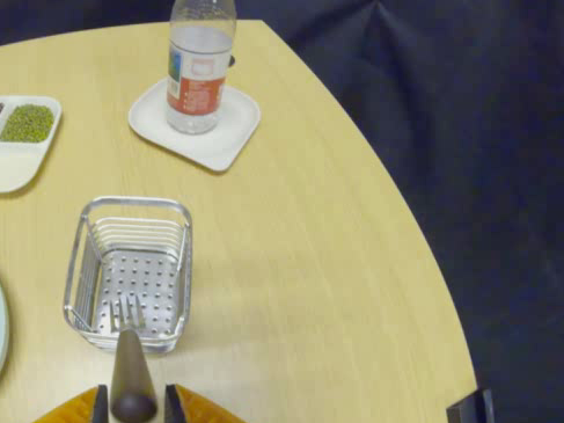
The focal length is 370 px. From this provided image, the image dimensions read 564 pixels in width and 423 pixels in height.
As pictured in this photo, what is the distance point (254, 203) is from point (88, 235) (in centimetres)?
18.1

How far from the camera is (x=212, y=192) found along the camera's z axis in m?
0.37

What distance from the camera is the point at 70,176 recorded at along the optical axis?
0.34m

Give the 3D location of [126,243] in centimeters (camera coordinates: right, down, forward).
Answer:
(-12.7, 3.1, 28.7)

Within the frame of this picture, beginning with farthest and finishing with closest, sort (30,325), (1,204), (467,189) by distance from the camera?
(467,189) → (1,204) → (30,325)

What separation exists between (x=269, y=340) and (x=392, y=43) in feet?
2.62

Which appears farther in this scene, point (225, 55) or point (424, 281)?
point (424, 281)

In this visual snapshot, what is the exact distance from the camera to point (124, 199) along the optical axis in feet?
0.74

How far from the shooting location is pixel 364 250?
37.3 centimetres

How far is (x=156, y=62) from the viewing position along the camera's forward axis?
0.50 meters

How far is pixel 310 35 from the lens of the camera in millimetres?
791

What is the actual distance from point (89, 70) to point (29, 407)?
1.639ft

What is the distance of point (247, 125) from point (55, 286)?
29.5 centimetres

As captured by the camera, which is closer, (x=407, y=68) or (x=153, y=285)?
(x=153, y=285)

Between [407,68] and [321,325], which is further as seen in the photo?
[407,68]

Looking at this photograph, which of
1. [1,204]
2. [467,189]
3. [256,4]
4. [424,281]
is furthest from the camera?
[467,189]

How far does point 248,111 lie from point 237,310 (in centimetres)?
27.7

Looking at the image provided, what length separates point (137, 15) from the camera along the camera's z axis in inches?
23.89

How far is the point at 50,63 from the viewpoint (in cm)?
44.7

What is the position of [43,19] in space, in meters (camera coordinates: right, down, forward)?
(-0.402, -0.437, 0.508)

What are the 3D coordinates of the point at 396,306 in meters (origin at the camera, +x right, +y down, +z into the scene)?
(0.118, 0.099, 0.341)

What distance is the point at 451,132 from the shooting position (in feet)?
2.47

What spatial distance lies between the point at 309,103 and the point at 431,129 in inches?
16.97
